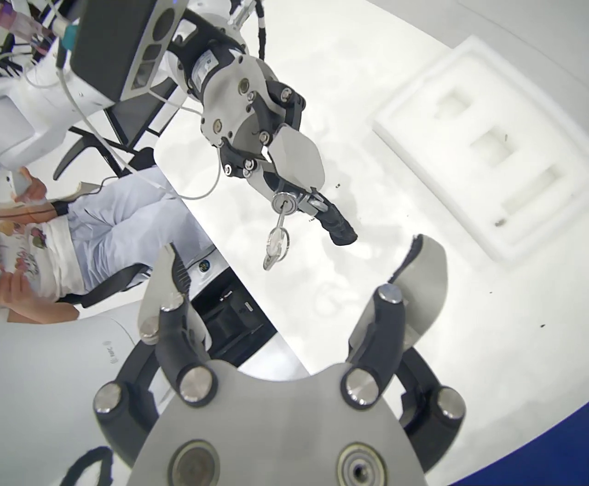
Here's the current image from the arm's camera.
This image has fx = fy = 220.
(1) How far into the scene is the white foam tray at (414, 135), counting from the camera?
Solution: Around 35.1 cm.
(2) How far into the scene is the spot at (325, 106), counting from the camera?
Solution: Around 44.3 cm.
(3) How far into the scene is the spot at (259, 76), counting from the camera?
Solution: Around 16.3 cm.
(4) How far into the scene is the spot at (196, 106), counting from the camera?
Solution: Around 55.5 cm.
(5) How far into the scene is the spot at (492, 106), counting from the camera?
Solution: Around 31.2 cm.
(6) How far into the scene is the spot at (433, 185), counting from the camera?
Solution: Around 34.5 cm.
